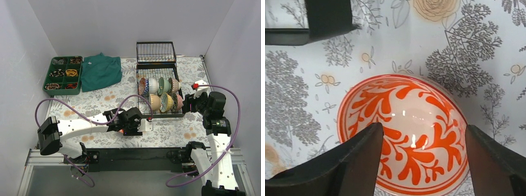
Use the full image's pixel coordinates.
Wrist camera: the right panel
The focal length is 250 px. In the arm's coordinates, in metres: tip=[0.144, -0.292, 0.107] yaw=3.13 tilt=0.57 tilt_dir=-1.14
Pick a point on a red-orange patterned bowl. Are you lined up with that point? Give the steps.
Red-orange patterned bowl: pixel (405, 134)
Spot straight below the gripper: (449, 84)
Offset right in the image ≈ -0.037 m
Offset up in the image ≈ -0.046 m
Image right, in the arm's axes = (cos(yaw), sin(yaw)) = (cos(3.13), sin(3.13)) = (-1.000, 0.012)
Image up, in the arm's axes = (-sin(yaw), cos(yaw)) = (-0.012, -1.000)
Move = offset right × image right + offset up × image up = -0.037 × (-1.000, 0.012) + (-0.046) × (-0.012, -1.000) = (0.038, 0.046) m
Goal = tip + move = (0.144, -0.292) + (0.038, 0.046) = (0.182, -0.246) m
Distance to move = √(0.038² + 0.046²) = 0.060 m
Lined up (within 0.02 m)? 0.060 ≥ 0.02, so no
